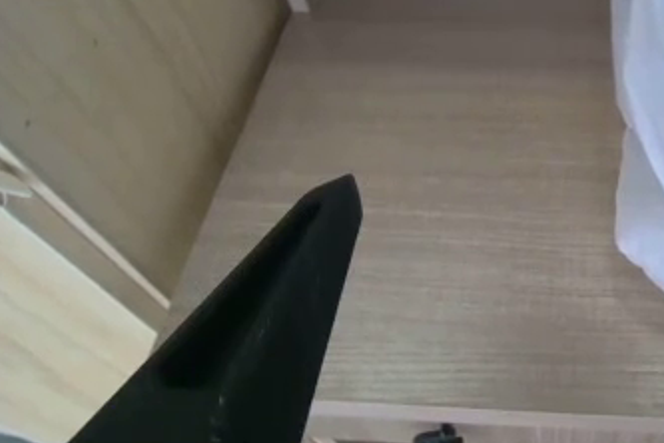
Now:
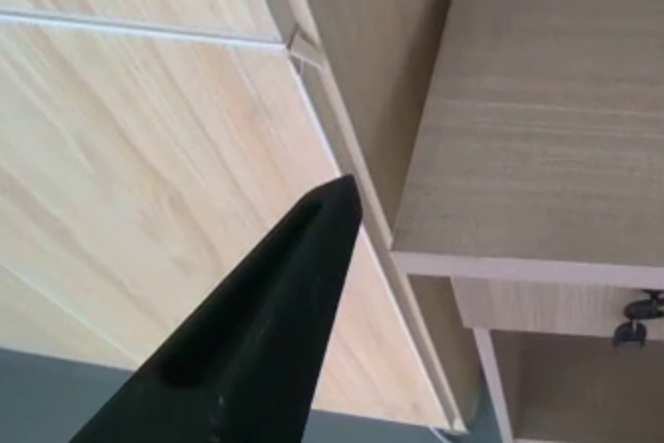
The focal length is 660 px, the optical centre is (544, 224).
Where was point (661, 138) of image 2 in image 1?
[460, 244]
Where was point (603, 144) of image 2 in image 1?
[394, 253]
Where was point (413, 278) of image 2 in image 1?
hidden
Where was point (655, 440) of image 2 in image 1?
out of view
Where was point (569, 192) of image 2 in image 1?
[346, 313]
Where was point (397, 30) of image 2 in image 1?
[185, 123]
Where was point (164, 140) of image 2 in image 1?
out of view
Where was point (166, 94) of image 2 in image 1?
out of view
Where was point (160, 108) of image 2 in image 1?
out of view
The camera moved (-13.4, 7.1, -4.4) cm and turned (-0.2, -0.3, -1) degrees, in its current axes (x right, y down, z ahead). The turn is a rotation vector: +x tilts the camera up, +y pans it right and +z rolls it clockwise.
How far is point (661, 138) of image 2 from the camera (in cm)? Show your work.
In image 1: (460, 244)
Lens distortion: small
With the camera's turn undone = (460, 244) rotated by (0.2, 0.3, 1) degrees = (463, 240)
Disparity in x = 463 - 661 = -198 px
Pixels from centre = 463 - 544 = -81 px
Depth = (focal length * move right - pixels from centre * move ahead) / disparity = (660 * (-13.4) - (-81) * (-4.4)) / (-198) = (-8844 - 356.4) / (-198) = -9200.4 / (-198) = 46.5 cm
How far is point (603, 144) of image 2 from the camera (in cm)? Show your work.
In image 1: (394, 253)
Lens distortion: small
With the camera's turn undone = (394, 253) rotated by (0.2, 0.3, 1) degrees = (397, 248)
Disparity in x = 397 - 603 = -206 px
Pixels from centre = 397 - 544 = -147 px
Depth = (focal length * move right - pixels from centre * move ahead) / disparity = (660 * (-13.4) - (-147) * (-4.4)) / (-206) = (-8844 - 646.8) / (-206) = -9490.8 / (-206) = 46.1 cm
